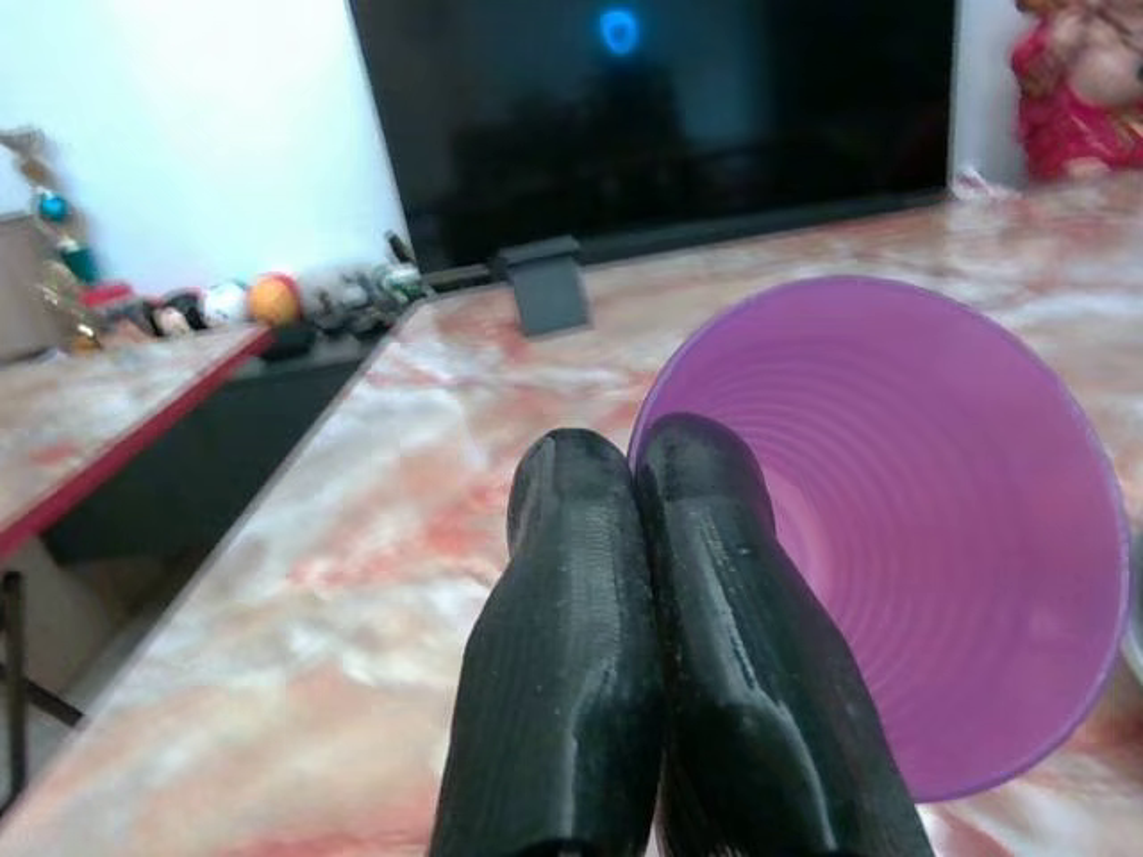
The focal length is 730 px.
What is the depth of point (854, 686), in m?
0.063
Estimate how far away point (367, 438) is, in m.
0.526
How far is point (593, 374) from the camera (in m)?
0.556
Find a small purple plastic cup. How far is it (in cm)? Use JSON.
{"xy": [942, 482], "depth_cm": 13.5}
